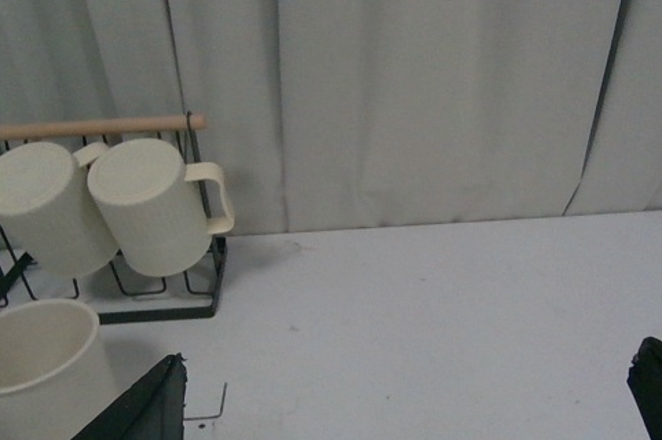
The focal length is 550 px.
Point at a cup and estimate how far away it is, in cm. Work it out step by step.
Location: (141, 183)
Edges: (134, 140), (197, 259)
Size in pixels = sqrt((197 - 134)^2 + (259 - 140)^2) = 135 px
Real size: about 11.5 cm
Depth = focal length * real size / size in pixels = 550 * 11.5 / 135 = 46.9 cm
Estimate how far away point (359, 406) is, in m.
0.430
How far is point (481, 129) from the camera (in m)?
0.590
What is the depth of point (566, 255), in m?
0.616
